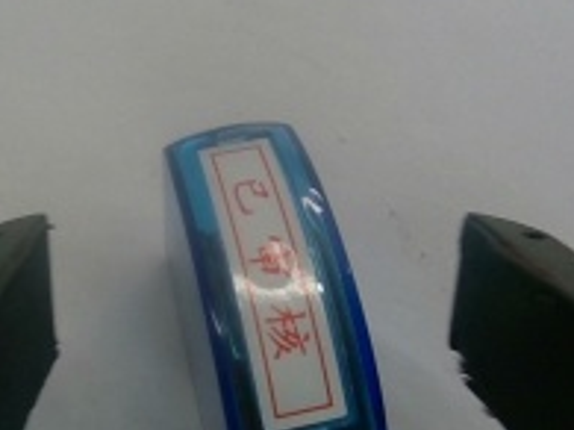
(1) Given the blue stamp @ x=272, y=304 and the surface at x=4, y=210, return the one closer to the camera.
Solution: the blue stamp @ x=272, y=304
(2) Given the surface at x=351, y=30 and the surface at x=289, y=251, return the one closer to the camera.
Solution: the surface at x=289, y=251
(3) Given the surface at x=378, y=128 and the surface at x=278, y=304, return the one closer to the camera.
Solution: the surface at x=278, y=304
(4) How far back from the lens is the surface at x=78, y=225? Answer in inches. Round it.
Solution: 5 in
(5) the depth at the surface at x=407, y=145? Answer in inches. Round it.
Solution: 6 in
